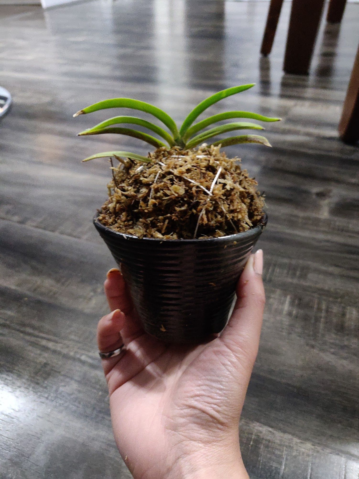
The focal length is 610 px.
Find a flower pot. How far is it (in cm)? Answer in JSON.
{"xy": [181, 280], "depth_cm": 33.8}
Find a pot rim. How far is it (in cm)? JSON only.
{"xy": [186, 241], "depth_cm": 31.6}
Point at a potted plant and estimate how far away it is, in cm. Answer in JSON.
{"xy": [181, 216], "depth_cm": 32.2}
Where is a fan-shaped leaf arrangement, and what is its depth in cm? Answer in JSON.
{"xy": [175, 135], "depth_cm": 35.7}
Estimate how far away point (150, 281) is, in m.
0.34
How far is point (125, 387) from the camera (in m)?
0.38
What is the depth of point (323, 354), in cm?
45.6
